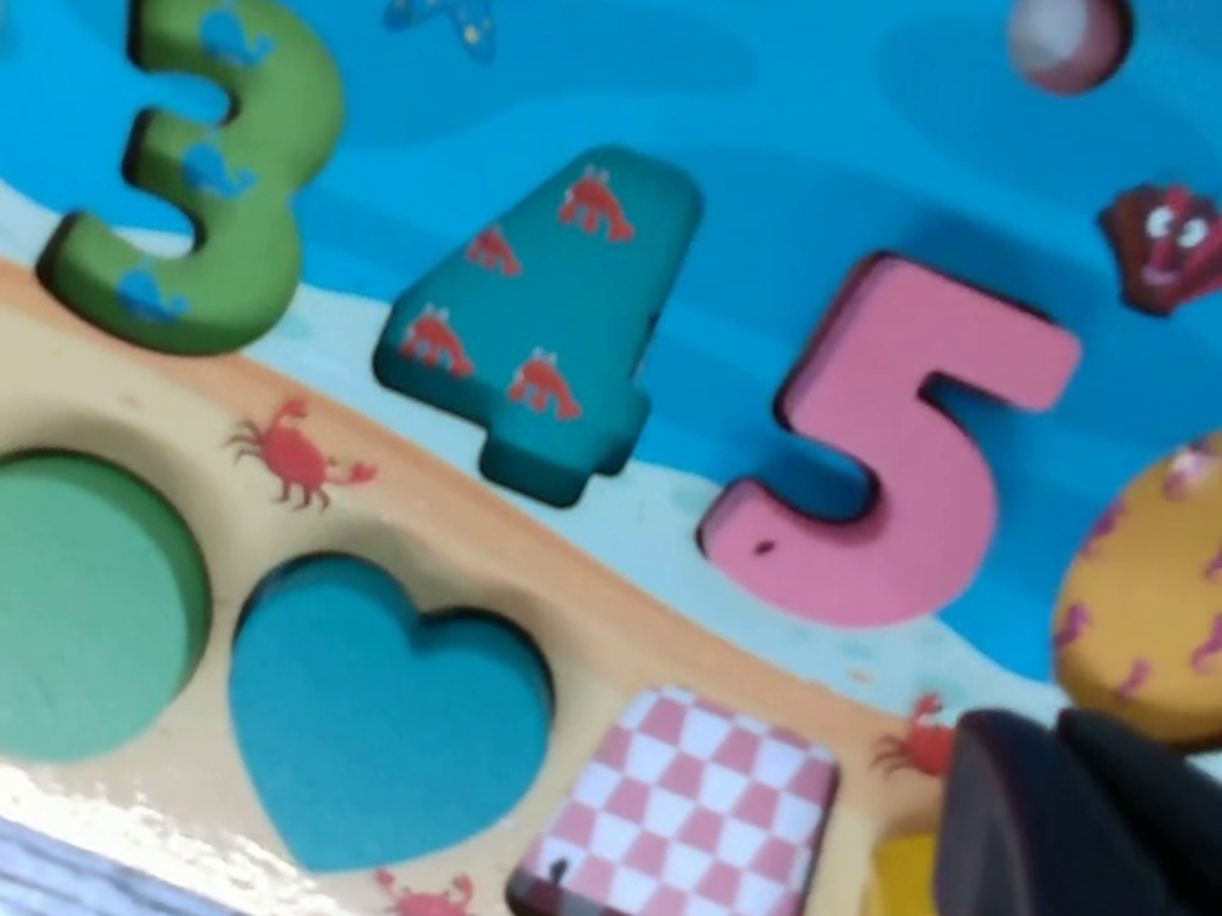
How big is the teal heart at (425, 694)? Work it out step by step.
True size ≈ 3.5 cm
Edge pixels: (239, 734), (544, 669)
Size in the image = √((544 − 239)² + (734 − 669)²) = 312 px
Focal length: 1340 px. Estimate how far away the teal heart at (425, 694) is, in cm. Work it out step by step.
Distance = focal length × true size / size in the image = 1340 × 3.5 / 312 = 15.0 cm
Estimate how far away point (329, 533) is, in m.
0.150
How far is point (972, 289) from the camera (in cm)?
13.4
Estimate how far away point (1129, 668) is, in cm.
15.0
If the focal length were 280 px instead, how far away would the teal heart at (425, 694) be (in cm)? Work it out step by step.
Distance = focal length × true size / size in the image = 280 × 3.5 / 312 = 3.1 cm
